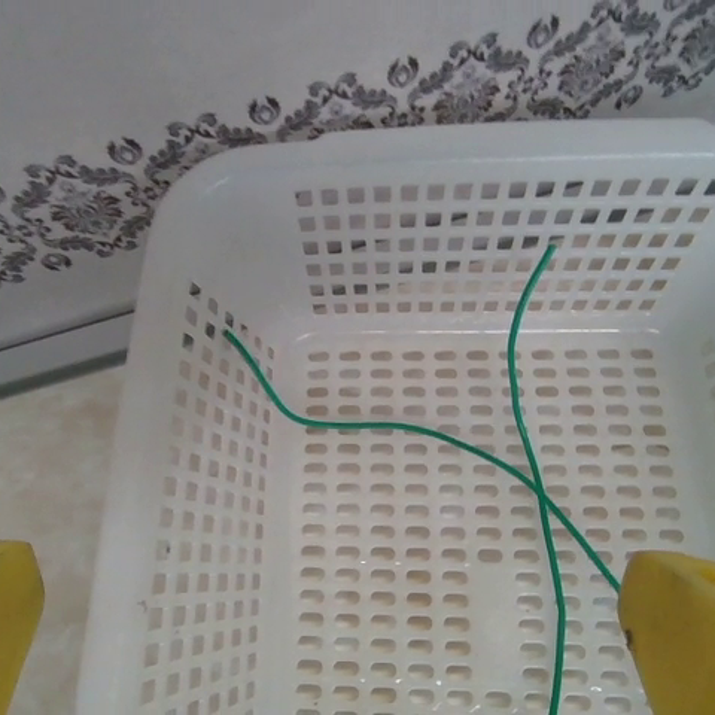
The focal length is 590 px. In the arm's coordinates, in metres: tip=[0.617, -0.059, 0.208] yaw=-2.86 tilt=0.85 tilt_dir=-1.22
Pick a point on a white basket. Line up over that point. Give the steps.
White basket: pixel (291, 569)
Going straight down, the gripper lands at: (356, 593)
Gap right in the image: about -0.030 m
Gap up in the image: about 0.010 m
Image right, in the arm's axes = (cos(yaw), sin(yaw)) = (cos(-2.86), sin(-2.86)) = (-0.961, -0.278)
Image up, in the arm's axes = (-sin(yaw), cos(yaw)) = (0.278, -0.961)
Move = gap right * image right + gap up * image up = -0.030 * (-0.961, -0.278) + 0.010 * (0.278, -0.961) = (0.032, -0.001) m
Goal = tip + move = (0.617, -0.059) + (0.032, -0.001) = (0.649, -0.060) m
Length of the move = sqrt(0.032^2 + (-0.001)^2) = 0.032 m
Lined up to begin with (within 0.02 m)? 0.032 >= 0.02, so no
